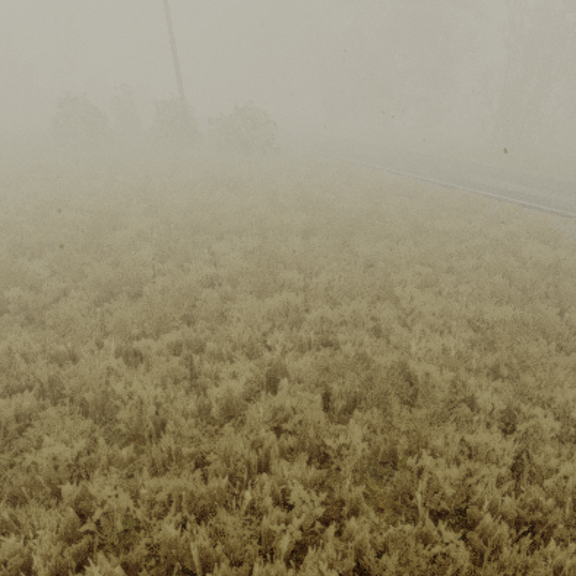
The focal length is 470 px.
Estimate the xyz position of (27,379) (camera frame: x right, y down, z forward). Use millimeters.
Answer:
(-3186, 1098, 5921)

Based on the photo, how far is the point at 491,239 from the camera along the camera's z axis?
1224 centimetres

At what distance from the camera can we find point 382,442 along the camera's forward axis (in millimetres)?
4975

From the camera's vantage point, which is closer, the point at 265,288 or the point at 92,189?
the point at 265,288

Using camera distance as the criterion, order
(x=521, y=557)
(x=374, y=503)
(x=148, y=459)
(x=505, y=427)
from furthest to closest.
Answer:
(x=505, y=427), (x=148, y=459), (x=374, y=503), (x=521, y=557)

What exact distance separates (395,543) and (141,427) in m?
2.98

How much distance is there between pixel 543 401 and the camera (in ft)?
18.9

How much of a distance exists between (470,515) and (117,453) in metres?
3.45

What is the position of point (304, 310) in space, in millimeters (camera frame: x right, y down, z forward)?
(310, 379, 8341)

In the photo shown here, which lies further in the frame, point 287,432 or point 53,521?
point 287,432

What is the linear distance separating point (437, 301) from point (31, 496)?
20.1 ft

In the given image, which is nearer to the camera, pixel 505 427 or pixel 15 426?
pixel 15 426

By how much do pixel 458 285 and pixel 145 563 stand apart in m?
6.93

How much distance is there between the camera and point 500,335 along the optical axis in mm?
6591

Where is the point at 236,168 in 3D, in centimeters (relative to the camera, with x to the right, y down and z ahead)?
(-227, -533, 2050)

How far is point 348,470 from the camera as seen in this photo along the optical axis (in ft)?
16.2

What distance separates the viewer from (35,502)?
446 centimetres

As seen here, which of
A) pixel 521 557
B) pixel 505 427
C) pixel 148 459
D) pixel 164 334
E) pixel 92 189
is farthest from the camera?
pixel 92 189

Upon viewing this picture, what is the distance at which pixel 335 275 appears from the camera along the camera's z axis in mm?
9265

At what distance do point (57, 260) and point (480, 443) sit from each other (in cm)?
797

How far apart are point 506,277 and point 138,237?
8257 mm
